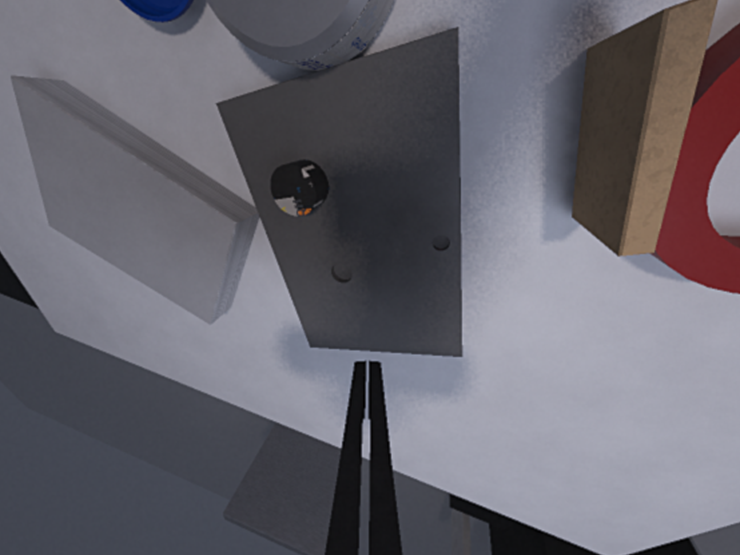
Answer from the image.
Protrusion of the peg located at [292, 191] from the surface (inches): 0.7 inches
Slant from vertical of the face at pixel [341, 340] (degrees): 90 deg
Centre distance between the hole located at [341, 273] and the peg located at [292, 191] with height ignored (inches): 2.4 inches
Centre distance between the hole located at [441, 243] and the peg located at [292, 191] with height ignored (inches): 3.4 inches
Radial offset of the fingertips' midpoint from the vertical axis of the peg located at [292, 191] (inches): 3.6 inches
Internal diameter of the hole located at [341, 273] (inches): 0.6 inches
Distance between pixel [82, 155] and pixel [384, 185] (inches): 7.9 inches
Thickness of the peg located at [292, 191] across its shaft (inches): 1.1 inches
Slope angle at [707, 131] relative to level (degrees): 0 deg
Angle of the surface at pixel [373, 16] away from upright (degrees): 0 deg
